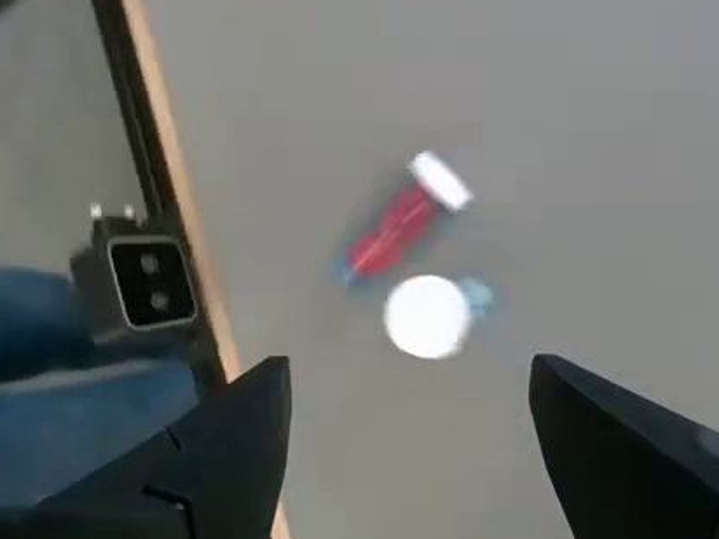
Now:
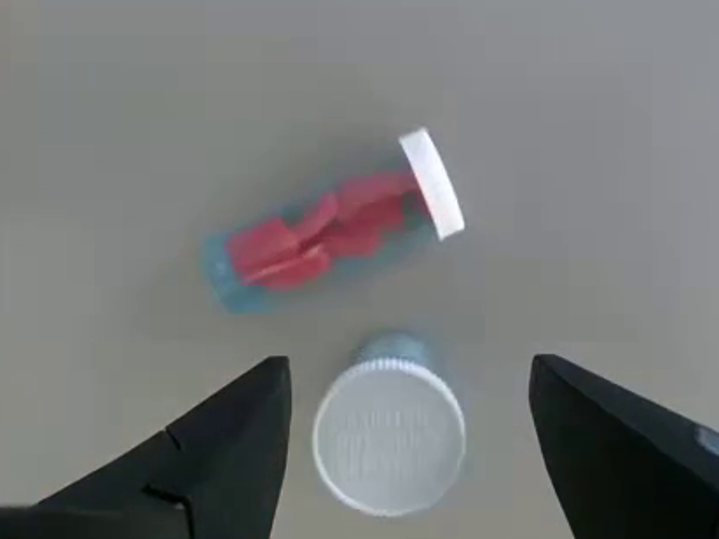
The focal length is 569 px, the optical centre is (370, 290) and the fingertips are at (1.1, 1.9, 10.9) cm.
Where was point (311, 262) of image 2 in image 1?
[390, 251]
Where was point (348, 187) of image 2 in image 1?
[399, 203]
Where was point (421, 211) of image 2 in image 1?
[437, 205]
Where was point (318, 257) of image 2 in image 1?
[393, 246]
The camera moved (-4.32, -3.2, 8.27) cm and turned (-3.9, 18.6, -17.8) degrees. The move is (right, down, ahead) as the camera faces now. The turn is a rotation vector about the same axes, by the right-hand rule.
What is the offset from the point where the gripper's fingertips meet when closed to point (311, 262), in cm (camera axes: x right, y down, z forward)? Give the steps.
Same point in image 1: (390, 251)
Lens distortion: small
Corrected for the turn = (390, 251) rotated by (3.9, -18.6, 17.8) degrees = (221, 189)
Disparity in x = 221 - 311 = -90 px
Pixels from centre = 221 - 370 = -149 px
Depth = (focal length · move right - pixels from centre · move ahead) / disparity = (569 · (-4.32) - (-149) · 8.27) / (-90) = (-2458.08 - (-1232.23)) / (-90) = -1225.85 / (-90) = 13.6 cm
Right of the camera = (x - centre x) · depth / focal length = (311 - 370) · 13.6 / 569 = -1.4 cm
Down from the camera = (y - centre y) · depth / focal length = (262 - 290) · 13.6 / 569 = -0.7 cm
From the fingertips = (right, down, depth) - fingertips = (-1.4, -0.7, 13.6) - (1.1, 1.9, 10.9) = (-2.5, -2.6, 2.7) cm
Between the fingers? no
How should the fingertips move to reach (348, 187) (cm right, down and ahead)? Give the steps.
Same point in image 1: (399, 203)
Lens distortion: small
Corrected for the turn = (399, 203) rotated by (3.9, -18.6, 17.8) degrees = (246, 144)
Disparity in x = 246 - 348 = -102 px
Pixels from centre = 246 - 370 = -124 px
Depth = (focal length · move right - pixels from centre · move ahead) / disparity = (569 · (-4.32) - (-124) · 8.27) / (-102) = (-2458.08 - (-1025.48)) / (-102) = -1432.6 / (-102) = 14.0 cm
Right of the camera = (x - centre x) · depth / focal length = (348 - 370) · 14.0 / 569 = -0.5 cm
Down from the camera = (y - centre y) · depth / focal length = (187 - 290) · 14.0 / 569 = -2.5 cm
From the fingertips = (right, down, depth) - fingertips = (-0.5, -2.5, 14.0) - (1.1, 1.9, 10.9) = (-1.6, -4.4, 3.1) cm
Between the fingers? no
